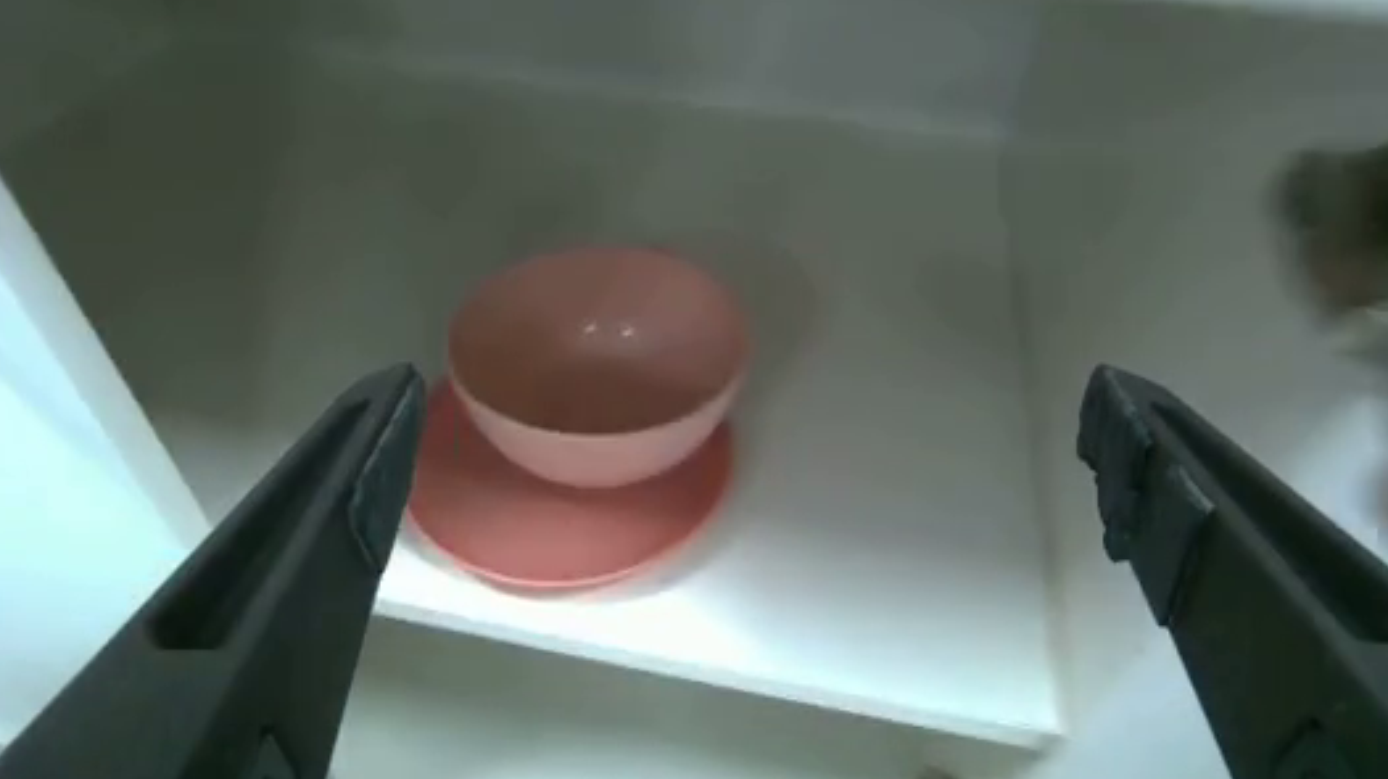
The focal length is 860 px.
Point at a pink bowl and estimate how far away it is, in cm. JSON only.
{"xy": [600, 341], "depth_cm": 43.8}
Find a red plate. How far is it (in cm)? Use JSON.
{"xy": [539, 534], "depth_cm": 37.8}
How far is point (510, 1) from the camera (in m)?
0.578
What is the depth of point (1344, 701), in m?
0.071
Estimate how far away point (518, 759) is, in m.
0.596
